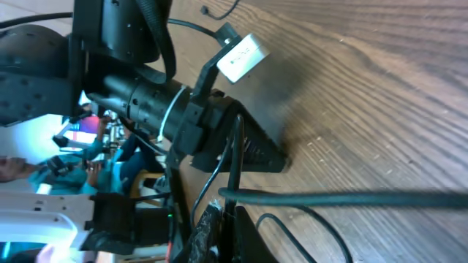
From the fingertips, how far forward (along the gripper axis) is the silver plug near (243, 56)? Tell me briefly. 132 millimetres from the fingertips.
In the wrist-mounted camera's picture, how far above or below the tool's aim does the silver plug near (243, 56) appear? Tell me briefly. 45 millimetres up in the tool frame.
How far laterally do the gripper fingers have to travel to be aligned with the silver plug near (243, 56)? Tell me briefly. Roughly 9 millimetres to the right for the silver plug near (243, 56).
